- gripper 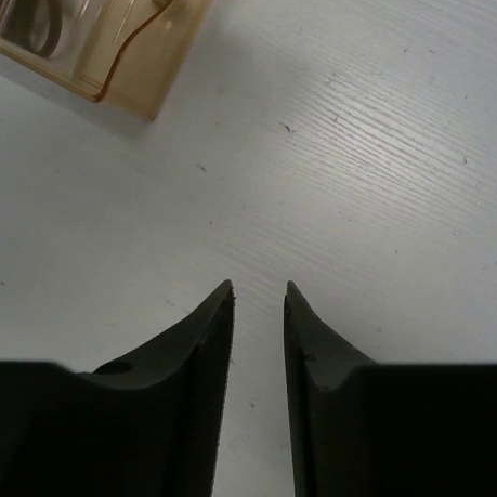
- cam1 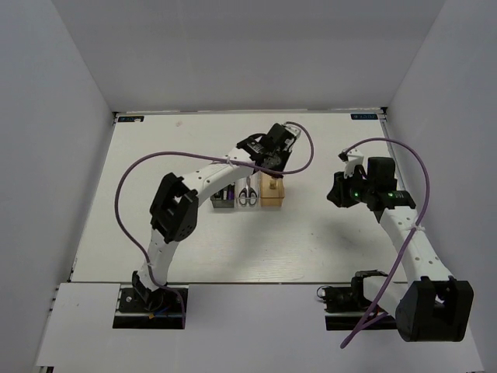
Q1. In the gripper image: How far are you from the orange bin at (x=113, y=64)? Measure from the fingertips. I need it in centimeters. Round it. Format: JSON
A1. {"result_cm": 16}

